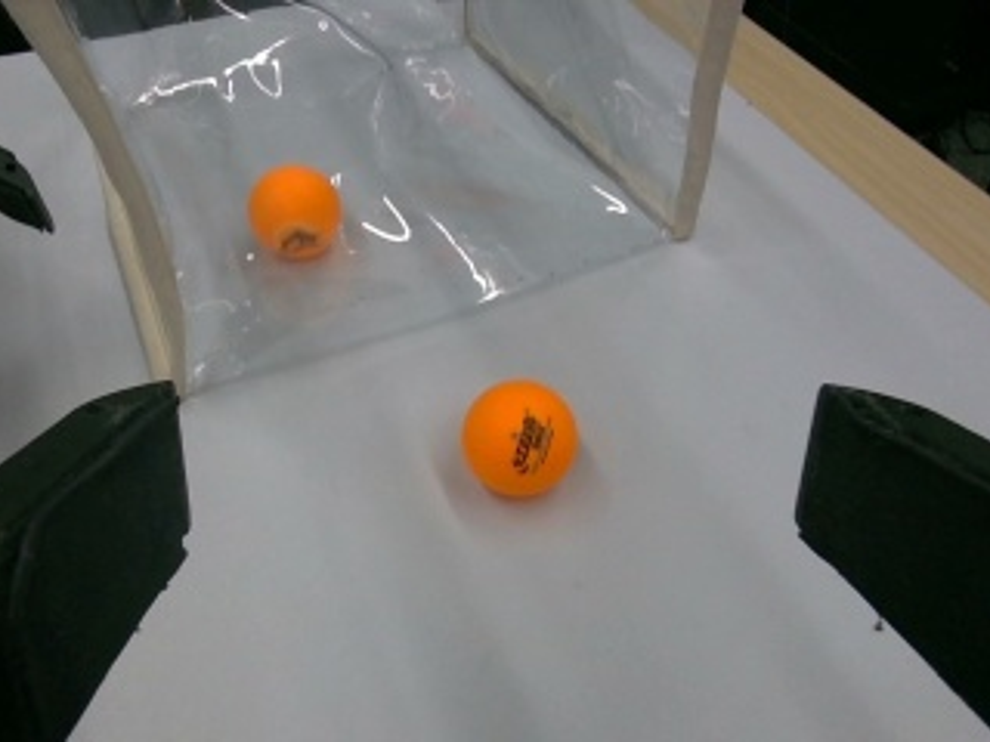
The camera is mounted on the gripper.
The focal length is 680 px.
Relative to the camera, the orange ball at (521, 425) sits at a depth of 217 millimetres.
The width across the orange ball at (521, 425) works out to 38 millimetres.
